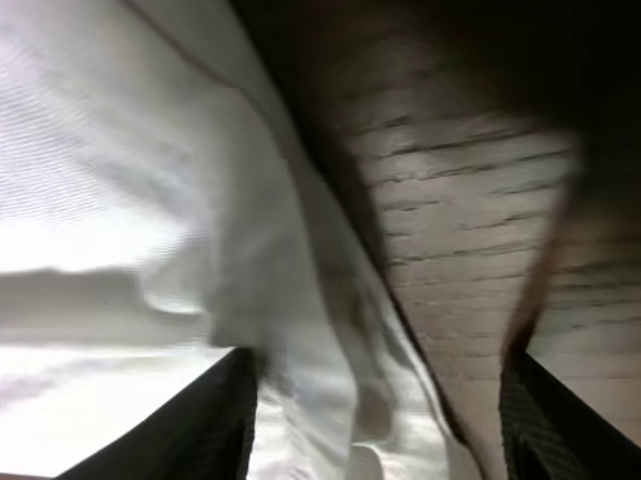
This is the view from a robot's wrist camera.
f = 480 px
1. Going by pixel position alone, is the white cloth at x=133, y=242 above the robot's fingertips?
Yes.
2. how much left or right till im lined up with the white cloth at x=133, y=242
I'd say 0.042 m left.
